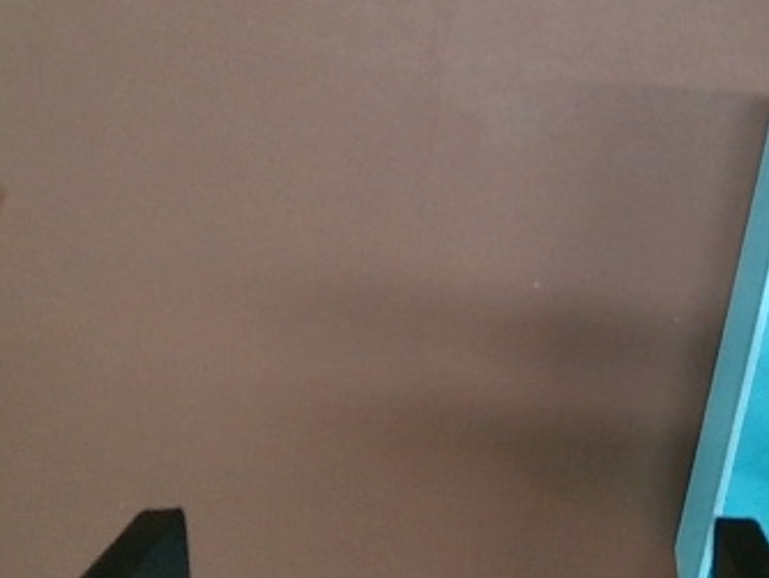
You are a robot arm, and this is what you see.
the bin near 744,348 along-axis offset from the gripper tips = 30 centimeters
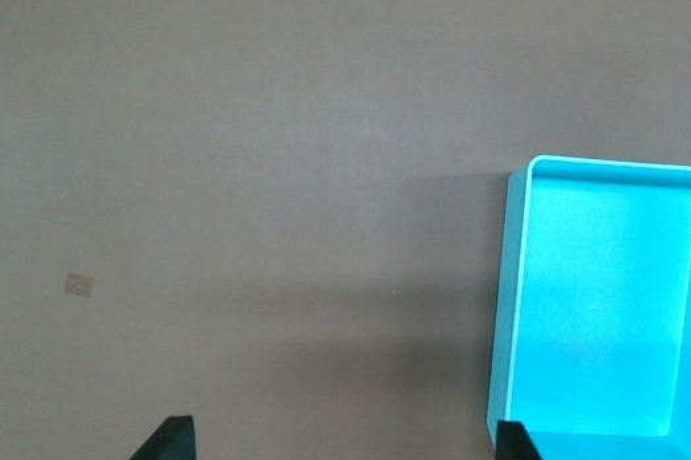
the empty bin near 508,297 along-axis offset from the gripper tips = 36 centimeters
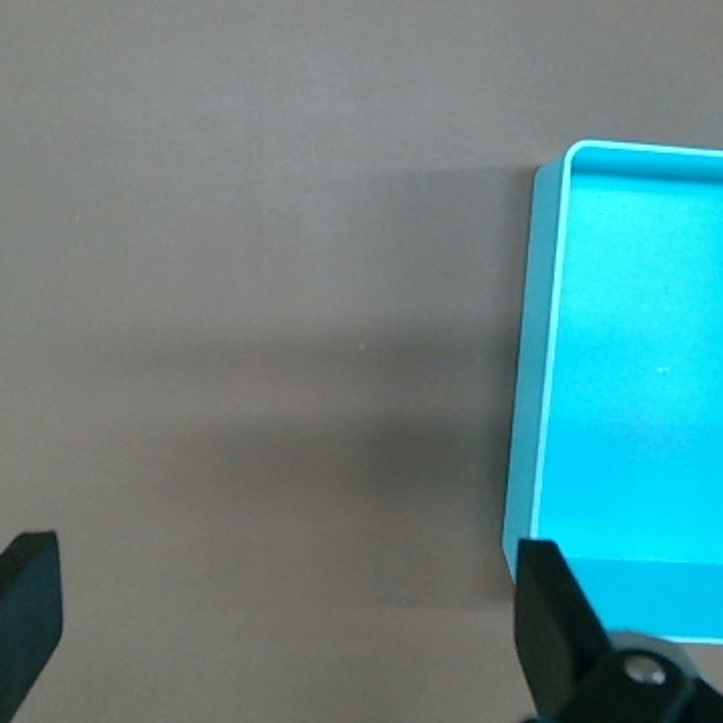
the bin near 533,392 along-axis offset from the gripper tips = 35 centimeters
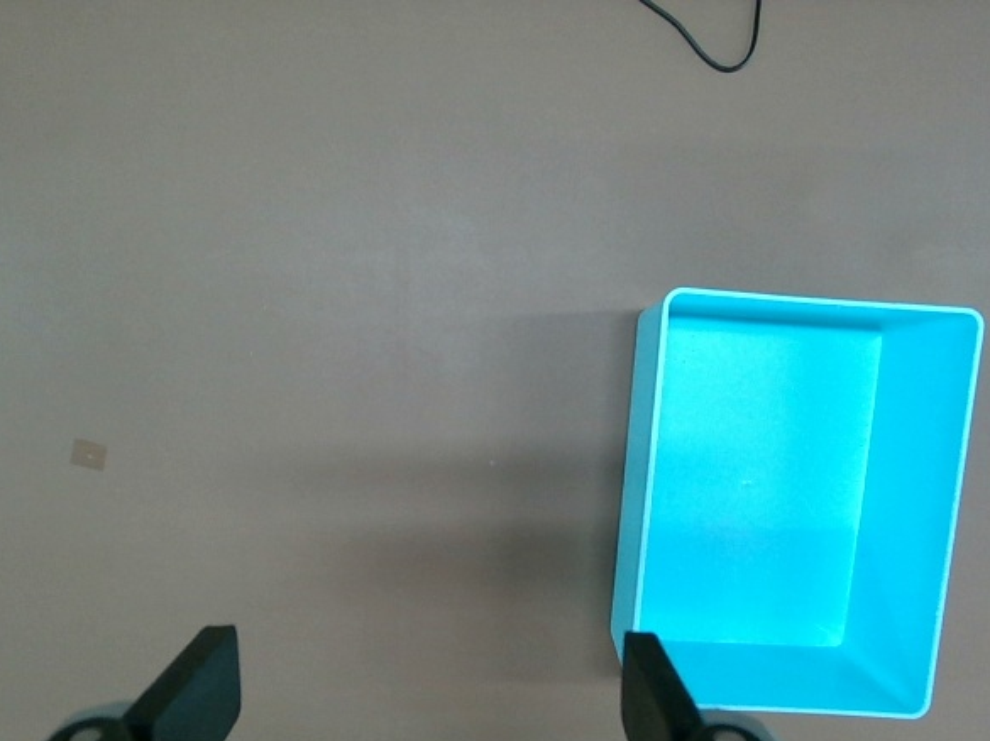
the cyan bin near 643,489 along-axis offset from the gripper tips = 33 centimeters
